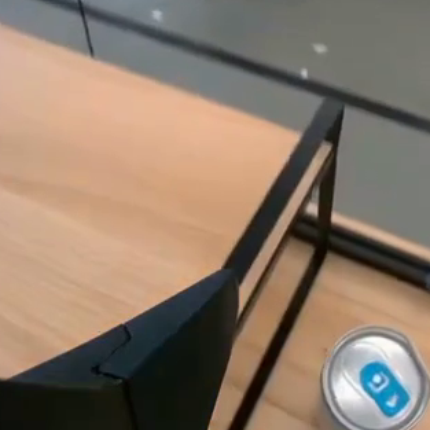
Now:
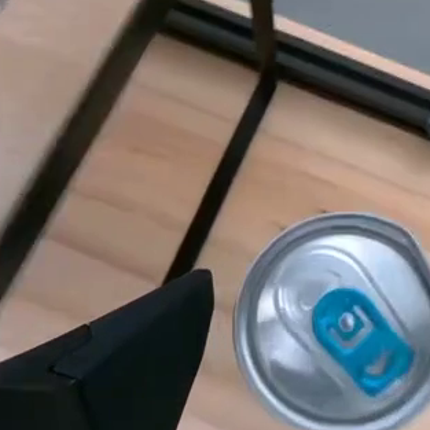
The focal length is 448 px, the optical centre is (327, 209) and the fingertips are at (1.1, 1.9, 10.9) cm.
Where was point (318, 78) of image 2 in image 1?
[354, 251]
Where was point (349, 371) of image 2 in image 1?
[378, 404]
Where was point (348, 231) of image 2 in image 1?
[375, 335]
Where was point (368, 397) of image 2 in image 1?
[388, 418]
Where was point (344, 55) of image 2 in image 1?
[371, 238]
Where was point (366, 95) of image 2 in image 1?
[385, 262]
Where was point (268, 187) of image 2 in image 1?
[320, 323]
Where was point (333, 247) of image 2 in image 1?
[368, 343]
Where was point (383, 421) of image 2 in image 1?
out of view
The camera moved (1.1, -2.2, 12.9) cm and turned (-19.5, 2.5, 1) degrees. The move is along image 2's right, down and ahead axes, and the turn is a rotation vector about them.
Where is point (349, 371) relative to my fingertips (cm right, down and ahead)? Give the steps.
In image 1: (378, 404)
Lens distortion: small
With the camera's turn undone = (378, 404) rotated by (19.5, -2.5, -1) degrees = (357, 239)
Shift in y = 239 - 371 = -132 px
Pixels from centre = 239 - 209 = 30 px
Depth = (focal length × move down - pixels from centre × move ahead) / shift = (448 × (-2.2) - 30 × 12.9) / (-132) = (-985.6 - 387) / (-132) = -1372.6 / (-132) = 10.4 cm
Right of the camera = (x - centre x) × depth / focal length = (349 - 327) × 10.4 / 448 = 0.5 cm
Down from the camera = (y - centre y) × depth / focal length = (371 - 209) × 10.4 / 448 = 3.8 cm
Offset = (right, down, depth) - fingertips = (0.5, 3.8, 10.4) - (1.1, 1.9, 10.9) = (-0.6, 1.9, -0.5) cm
Between the fingers? maybe
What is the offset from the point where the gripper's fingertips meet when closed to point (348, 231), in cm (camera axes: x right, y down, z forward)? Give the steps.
In image 1: (375, 335)
Lens distortion: small
With the camera's turn undone = (375, 335) rotated by (19.5, -2.5, -1) degrees = (355, 178)
Shift in y = 178 - 231 = -53 px
Pixels from centre = 178 - 209 = -31 px
Depth = (focal length × move down - pixels from centre × move ahead) / shift = (448 × (-2.2) - (-31) × 12.9) / (-53) = (-985.6 - (-399.9)) / (-53) = -585.7 / (-53) = 11.1 cm
Right of the camera = (x - centre x) × depth / focal length = (348 - 327) × 11.1 / 448 = 0.5 cm
Down from the camera = (y - centre y) × depth / focal length = (231 - 209) × 11.1 / 448 = 0.5 cm
Offset = (right, down, depth) - fingertips = (0.5, 0.5, 11.1) - (1.1, 1.9, 10.9) = (-0.6, -1.4, 0.2) cm
Between the fingers? maybe
